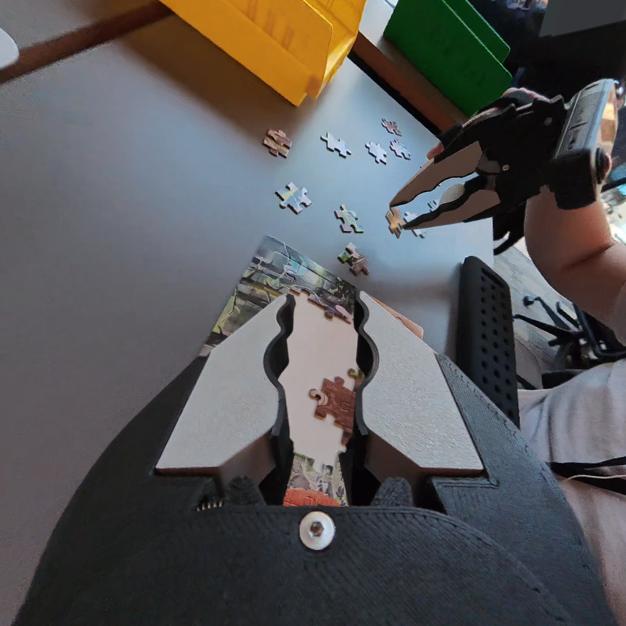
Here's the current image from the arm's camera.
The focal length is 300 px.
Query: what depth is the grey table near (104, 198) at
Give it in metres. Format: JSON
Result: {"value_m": 0.251}
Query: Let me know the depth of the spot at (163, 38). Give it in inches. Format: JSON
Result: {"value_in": 14.2}
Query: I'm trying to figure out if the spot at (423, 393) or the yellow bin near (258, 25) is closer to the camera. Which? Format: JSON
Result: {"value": "spot at (423, 393)"}
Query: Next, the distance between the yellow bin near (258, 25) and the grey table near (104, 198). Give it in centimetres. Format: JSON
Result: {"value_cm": 28.8}
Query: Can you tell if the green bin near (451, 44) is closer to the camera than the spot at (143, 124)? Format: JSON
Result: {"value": false}
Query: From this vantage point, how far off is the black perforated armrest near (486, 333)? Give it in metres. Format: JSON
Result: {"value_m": 0.383}
